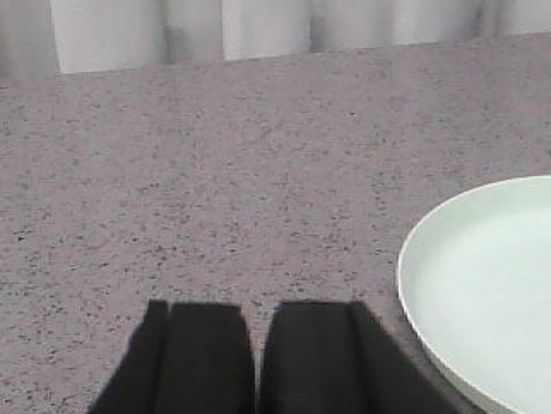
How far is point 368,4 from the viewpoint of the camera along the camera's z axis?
676mm

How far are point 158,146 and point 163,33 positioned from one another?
15.9 cm

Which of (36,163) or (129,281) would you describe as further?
(36,163)

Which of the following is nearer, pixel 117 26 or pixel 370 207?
pixel 370 207

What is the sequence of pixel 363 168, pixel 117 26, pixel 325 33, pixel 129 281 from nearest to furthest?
1. pixel 129 281
2. pixel 363 168
3. pixel 117 26
4. pixel 325 33

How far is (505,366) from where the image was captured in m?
0.356

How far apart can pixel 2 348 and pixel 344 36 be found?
0.416 meters

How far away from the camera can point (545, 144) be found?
51.8 cm

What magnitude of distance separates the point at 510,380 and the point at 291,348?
0.876 ft

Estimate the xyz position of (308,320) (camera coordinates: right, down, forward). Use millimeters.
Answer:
(4, 15, 112)

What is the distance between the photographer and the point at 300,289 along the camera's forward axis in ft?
1.342

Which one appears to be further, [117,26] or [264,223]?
[117,26]

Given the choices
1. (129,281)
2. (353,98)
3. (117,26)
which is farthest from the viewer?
(117,26)

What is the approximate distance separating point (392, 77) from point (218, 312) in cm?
52.2

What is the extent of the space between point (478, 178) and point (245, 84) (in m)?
0.203

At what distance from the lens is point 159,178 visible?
1.664ft

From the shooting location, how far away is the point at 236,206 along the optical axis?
1.565 feet

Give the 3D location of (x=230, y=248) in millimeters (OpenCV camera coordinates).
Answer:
(-24, 22, 442)

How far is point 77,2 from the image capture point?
2.052ft

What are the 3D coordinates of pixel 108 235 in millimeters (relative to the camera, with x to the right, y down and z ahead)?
(-91, 15, 458)

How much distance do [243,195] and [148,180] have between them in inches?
2.48

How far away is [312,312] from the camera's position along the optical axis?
114 mm

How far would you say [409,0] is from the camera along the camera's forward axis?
65.6 cm
